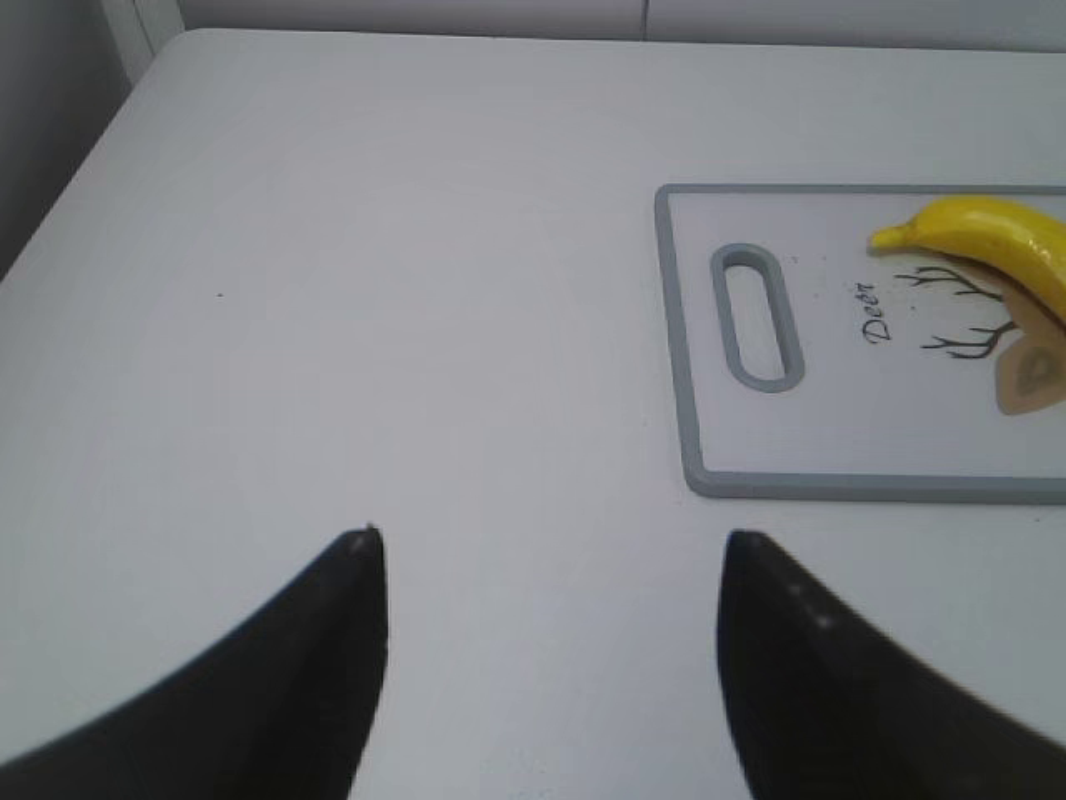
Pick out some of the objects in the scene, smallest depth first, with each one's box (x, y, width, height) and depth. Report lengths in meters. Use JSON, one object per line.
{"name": "white cutting board", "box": [656, 185, 410, 318], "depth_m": 0.421}
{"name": "yellow banana", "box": [869, 195, 197, 127], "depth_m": 0.445}

